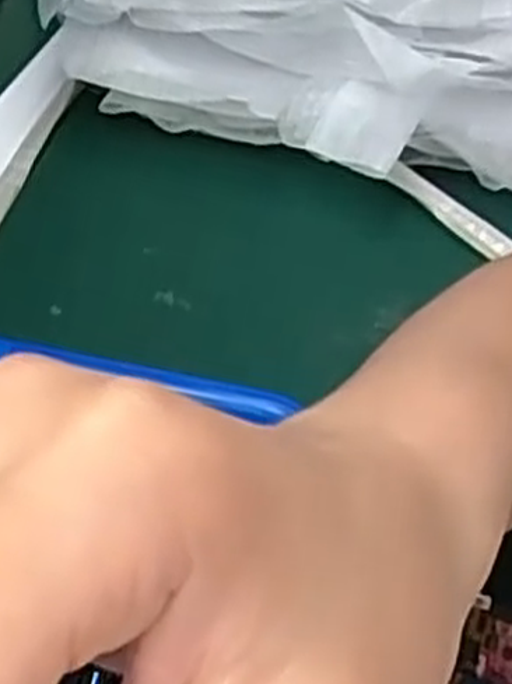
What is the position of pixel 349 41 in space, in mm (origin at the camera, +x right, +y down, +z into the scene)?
(42, -137, 469)

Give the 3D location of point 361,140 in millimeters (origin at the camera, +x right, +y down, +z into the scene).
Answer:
(49, -94, 485)

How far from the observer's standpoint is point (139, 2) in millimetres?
488

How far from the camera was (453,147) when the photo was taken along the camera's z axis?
47.3 cm

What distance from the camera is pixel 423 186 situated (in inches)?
18.86

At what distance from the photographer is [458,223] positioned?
47.2cm

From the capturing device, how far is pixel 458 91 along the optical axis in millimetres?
461

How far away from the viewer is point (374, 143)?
0.48m

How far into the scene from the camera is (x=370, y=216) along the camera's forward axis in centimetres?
48.7

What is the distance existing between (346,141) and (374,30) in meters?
0.05

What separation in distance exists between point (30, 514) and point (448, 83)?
388 mm

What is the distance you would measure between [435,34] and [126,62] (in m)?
0.15

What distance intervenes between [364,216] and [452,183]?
0.142 feet

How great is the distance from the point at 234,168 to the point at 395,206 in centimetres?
8.5

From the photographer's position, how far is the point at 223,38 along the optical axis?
488mm

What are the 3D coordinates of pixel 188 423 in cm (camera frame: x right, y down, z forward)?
(-0.8, 0.9, 12.4)

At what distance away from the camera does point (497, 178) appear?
475 mm
